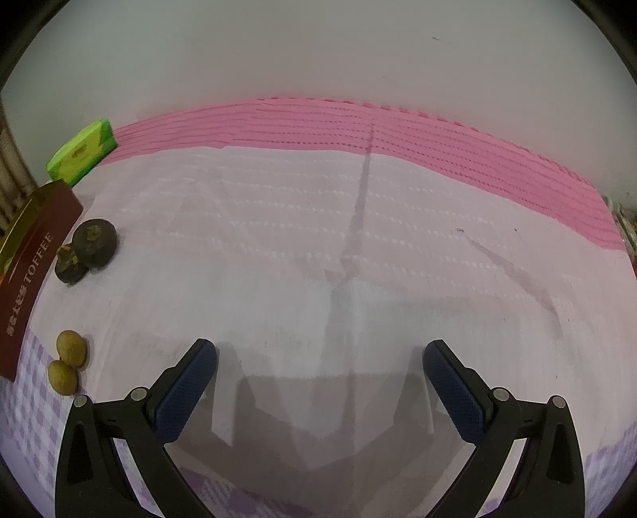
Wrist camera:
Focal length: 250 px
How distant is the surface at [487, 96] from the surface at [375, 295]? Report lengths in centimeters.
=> Somewhere around 33.7 centimeters.
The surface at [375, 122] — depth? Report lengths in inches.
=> The depth is 9.6 inches.
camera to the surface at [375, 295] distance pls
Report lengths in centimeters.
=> I'd say 12.7 centimeters.
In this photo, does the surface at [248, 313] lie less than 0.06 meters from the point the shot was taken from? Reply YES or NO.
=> NO
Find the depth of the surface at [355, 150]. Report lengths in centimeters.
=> Maybe 20.5 centimeters.
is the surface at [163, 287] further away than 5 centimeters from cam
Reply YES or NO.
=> YES
